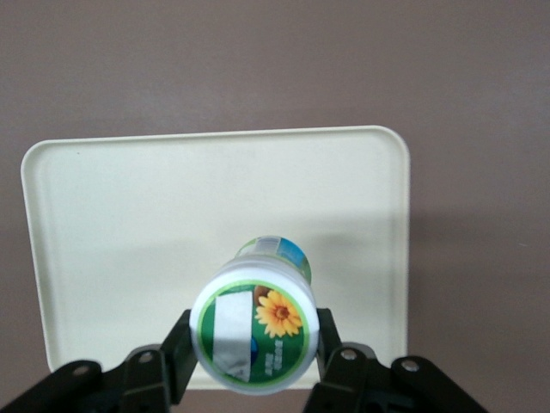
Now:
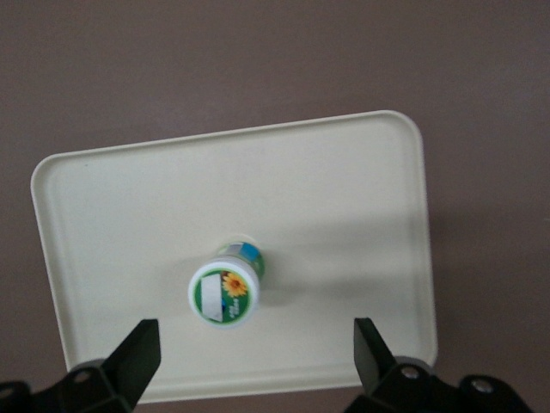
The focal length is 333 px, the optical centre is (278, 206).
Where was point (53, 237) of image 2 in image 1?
[41, 221]
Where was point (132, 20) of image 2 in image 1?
[133, 12]
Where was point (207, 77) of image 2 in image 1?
[205, 76]
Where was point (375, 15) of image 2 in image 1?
[375, 30]
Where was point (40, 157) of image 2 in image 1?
[32, 142]
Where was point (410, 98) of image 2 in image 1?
[402, 115]
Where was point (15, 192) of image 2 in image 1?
[5, 174]
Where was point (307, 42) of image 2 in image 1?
[306, 51]
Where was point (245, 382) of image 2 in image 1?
hidden
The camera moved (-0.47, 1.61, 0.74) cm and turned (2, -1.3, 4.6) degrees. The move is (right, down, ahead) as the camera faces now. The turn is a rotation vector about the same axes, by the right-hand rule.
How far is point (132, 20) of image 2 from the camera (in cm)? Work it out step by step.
Same point in image 1: (133, 12)
Lens distortion: small
Corrected for the turn = (133, 12) rotated by (-2, 1.3, -4.6) degrees = (130, 41)
Disparity in y = 41 − 20 = 21 px
Pixels from centre = 41 − 206 = -165 px
Depth = (focal length × move down − pixels from centre × move ahead) / disparity = (333 × 1.61 − (-165) × 0.74) / 21 = (536.13 − (-122.1)) / 21 = 658.23 / 21 = 31.3 cm
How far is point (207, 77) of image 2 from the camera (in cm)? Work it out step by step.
Same point in image 1: (205, 76)
Lens distortion: small
Corrected for the turn = (205, 76) rotated by (-2, 1.3, -4.6) degrees = (204, 96)
Disparity in y = 96 − 77 = 19 px
Pixels from centre = 96 − 206 = -110 px
Depth = (focal length × move down − pixels from centre × move ahead) / disparity = (333 × 1.61 − (-110) × 0.74) / 19 = (536.13 − (-81.4)) / 19 = 617.53 / 19 = 32.5 cm
